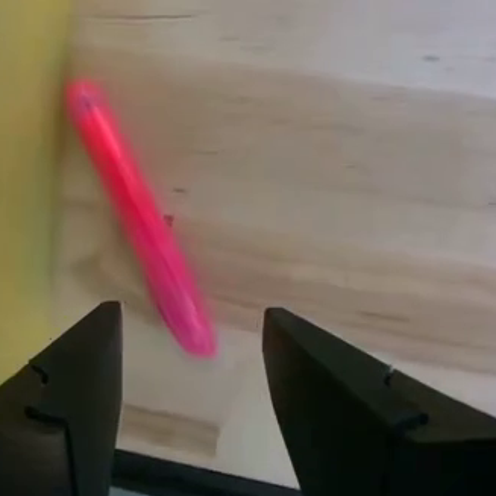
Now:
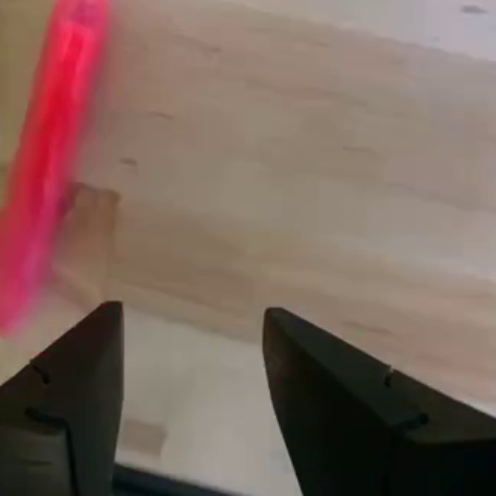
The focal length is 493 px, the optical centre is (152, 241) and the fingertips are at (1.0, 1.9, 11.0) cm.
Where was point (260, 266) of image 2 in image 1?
[292, 268]
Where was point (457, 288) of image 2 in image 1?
[455, 276]
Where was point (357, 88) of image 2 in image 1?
[349, 120]
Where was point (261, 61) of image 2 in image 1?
[274, 105]
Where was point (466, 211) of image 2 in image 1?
[450, 210]
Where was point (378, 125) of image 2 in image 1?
[370, 147]
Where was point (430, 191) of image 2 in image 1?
[419, 196]
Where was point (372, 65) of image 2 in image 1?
[359, 102]
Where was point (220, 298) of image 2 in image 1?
[262, 299]
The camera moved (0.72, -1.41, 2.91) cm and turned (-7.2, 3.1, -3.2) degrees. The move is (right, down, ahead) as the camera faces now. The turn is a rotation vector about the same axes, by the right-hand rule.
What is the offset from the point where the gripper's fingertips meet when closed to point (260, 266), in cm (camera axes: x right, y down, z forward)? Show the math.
In image 1: (292, 268)
Lens distortion: small
Corrected for the turn = (292, 268) rotated by (7.2, -3.1, 3.2) degrees = (264, 213)
Disparity in y = 213 - 266 = -53 px
Pixels from centre = 213 - 241 = -28 px
Depth = (focal length × move down - pixels from centre × move ahead) / disparity = (493 × (-1.41) - (-28) × 2.91) / (-53) = (-695.13 - (-81.48)) / (-53) = -613.65 / (-53) = 11.6 cm
Right of the camera = (x - centre x) × depth / focal length = (260 - 152) × 11.6 / 493 = 2.5 cm
Down from the camera = (y - centre y) × depth / focal length = (266 - 241) × 11.6 / 493 = 0.6 cm
Offset = (right, down, depth) - fingertips = (2.5, 0.6, 11.6) - (1.0, 1.9, 11.0) = (1.5, -1.3, 0.6) cm
If I closed now, would that point be between the fingertips? maybe
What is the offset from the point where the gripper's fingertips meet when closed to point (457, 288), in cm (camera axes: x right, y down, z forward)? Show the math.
In image 1: (455, 276)
Lens distortion: small
Corrected for the turn = (455, 276) rotated by (7.2, -3.1, 3.2) degrees = (418, 229)
Disparity in y = 229 - 288 = -59 px
Pixels from centre = 229 - 241 = -12 px
Depth = (focal length × move down - pixels from centre × move ahead) / disparity = (493 × (-1.41) - (-12) × 2.91) / (-59) = (-695.13 - (-34.92)) / (-59) = -660.21 / (-59) = 11.2 cm
Right of the camera = (x - centre x) × depth / focal length = (457 - 152) × 11.2 / 493 = 6.9 cm
Down from the camera = (y - centre y) × depth / focal length = (288 - 241) × 11.2 / 493 = 1.1 cm
Offset = (right, down, depth) - fingertips = (6.9, 1.1, 11.2) - (1.0, 1.9, 11.0) = (5.9, -0.8, 0.2) cm
If I closed now, would that point be between the fingertips? no
